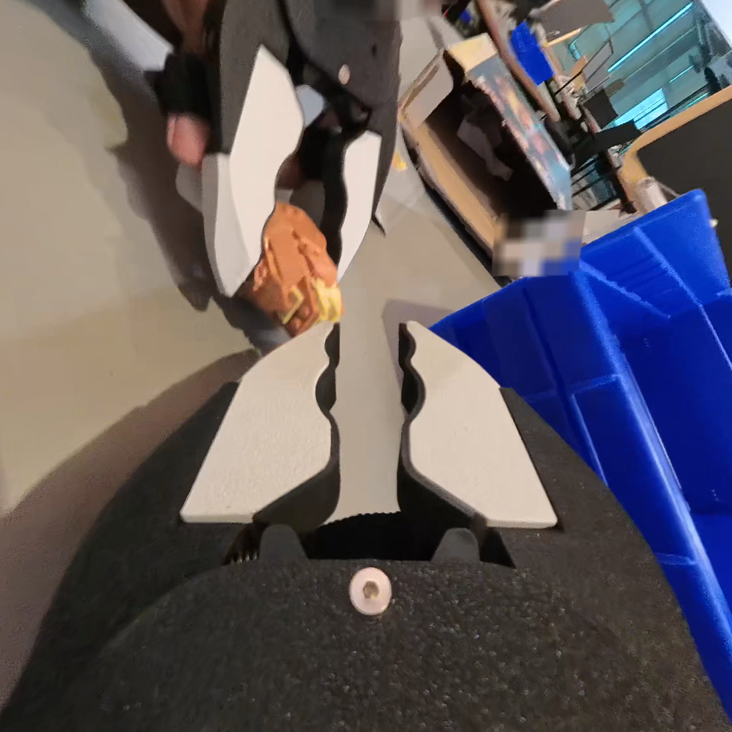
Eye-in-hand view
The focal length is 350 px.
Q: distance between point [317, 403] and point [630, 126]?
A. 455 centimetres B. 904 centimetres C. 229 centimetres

A

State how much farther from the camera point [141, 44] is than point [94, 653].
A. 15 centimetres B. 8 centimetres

A

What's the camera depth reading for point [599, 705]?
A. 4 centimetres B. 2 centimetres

A

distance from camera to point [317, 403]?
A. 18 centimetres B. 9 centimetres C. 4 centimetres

B

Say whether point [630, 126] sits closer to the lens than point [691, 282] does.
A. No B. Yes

A

